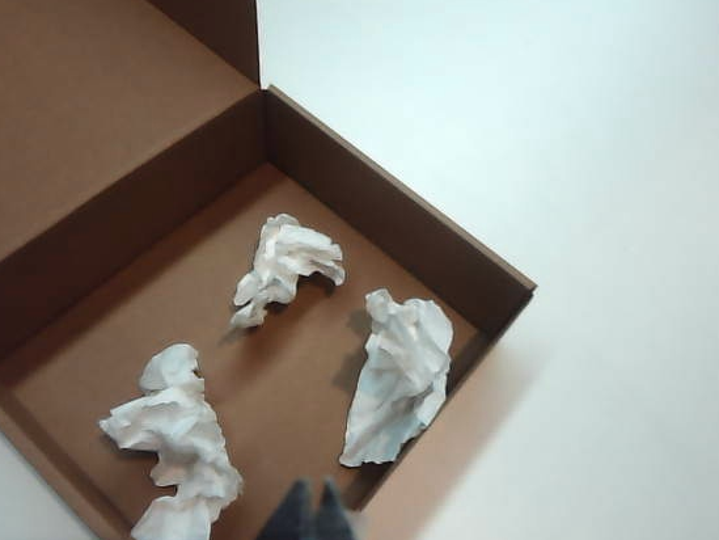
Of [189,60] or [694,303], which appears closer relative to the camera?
[189,60]

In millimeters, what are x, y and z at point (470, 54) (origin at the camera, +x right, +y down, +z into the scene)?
(84, -162, 446)

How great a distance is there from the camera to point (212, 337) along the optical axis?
1.046 feet

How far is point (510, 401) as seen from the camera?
323 millimetres

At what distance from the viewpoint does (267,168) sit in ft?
1.229

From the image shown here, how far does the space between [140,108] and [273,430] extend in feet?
0.587

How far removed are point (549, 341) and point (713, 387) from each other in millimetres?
98

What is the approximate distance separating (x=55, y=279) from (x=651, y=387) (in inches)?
12.73

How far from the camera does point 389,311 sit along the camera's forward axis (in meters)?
0.291

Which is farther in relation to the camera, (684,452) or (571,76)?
(571,76)

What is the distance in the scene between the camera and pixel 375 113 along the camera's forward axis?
0.408 metres

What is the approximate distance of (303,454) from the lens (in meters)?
0.295

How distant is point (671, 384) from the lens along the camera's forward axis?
340mm

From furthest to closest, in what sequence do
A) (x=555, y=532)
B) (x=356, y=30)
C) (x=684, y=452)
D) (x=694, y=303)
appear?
(x=356, y=30), (x=694, y=303), (x=684, y=452), (x=555, y=532)

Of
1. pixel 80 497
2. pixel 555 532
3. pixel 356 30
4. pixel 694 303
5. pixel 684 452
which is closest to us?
pixel 80 497

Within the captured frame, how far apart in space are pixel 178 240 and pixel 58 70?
10.7cm

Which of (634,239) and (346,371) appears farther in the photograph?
(634,239)

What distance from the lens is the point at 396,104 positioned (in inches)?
16.29

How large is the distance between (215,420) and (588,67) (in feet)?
1.236

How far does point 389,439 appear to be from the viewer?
0.892 feet

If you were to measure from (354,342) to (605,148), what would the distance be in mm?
236

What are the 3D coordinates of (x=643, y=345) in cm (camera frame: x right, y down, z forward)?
(16.8, 4.4, 34.9)

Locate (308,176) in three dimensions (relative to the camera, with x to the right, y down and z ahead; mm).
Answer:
(-31, -57, 359)
